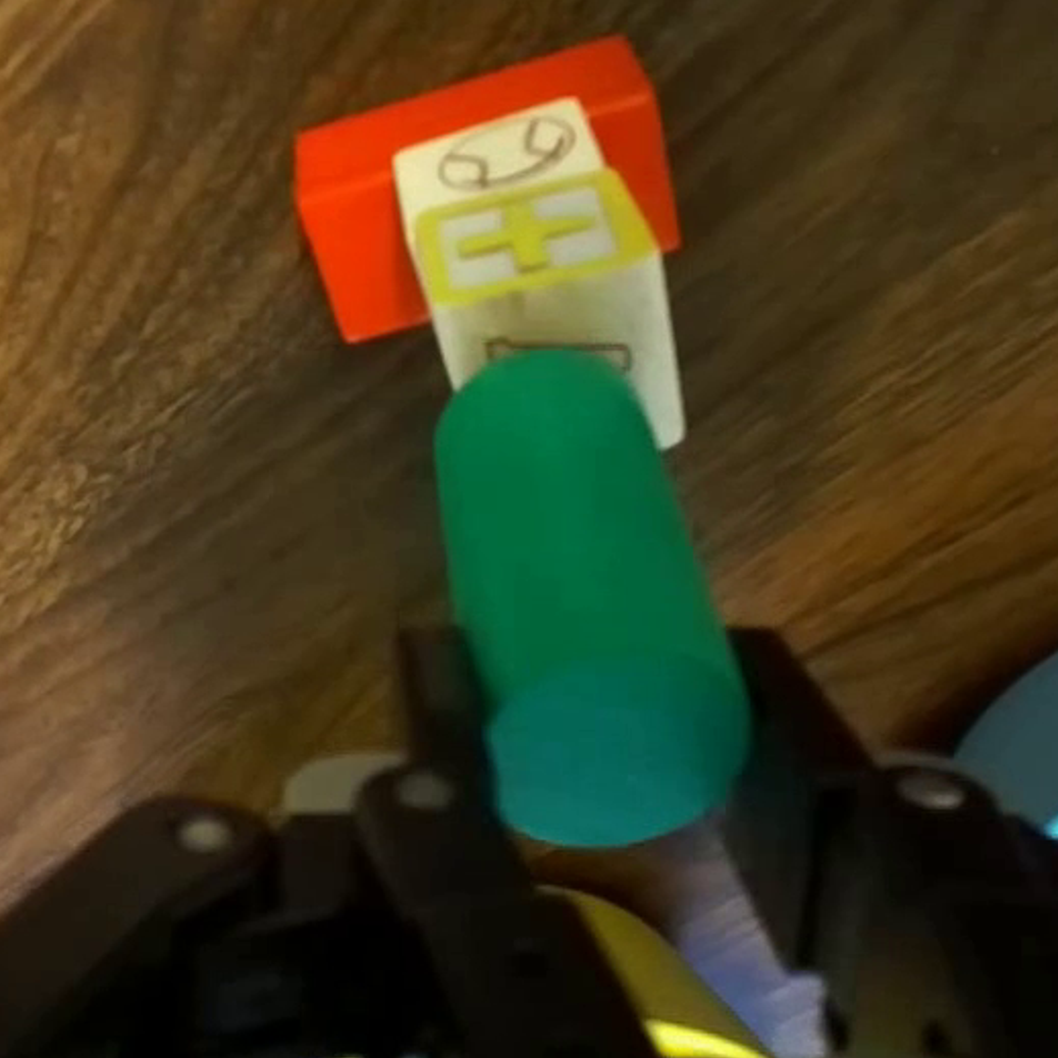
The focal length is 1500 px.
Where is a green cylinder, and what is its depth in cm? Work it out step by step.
Pixel: (588, 616)
Opposite edges: (460, 625), (702, 569)
Apparent span = √((702 - 460)² + (625 - 569)²) = 248 px
Physical span ≈ 2.7 cm
Depth = focal length · physical span / apparent span = 1500 · 2.7 / 248 = 16.3 cm
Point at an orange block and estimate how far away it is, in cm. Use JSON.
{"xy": [343, 151], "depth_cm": 25.4}
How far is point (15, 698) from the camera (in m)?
0.35
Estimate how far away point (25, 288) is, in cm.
28.6
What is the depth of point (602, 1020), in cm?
9.1
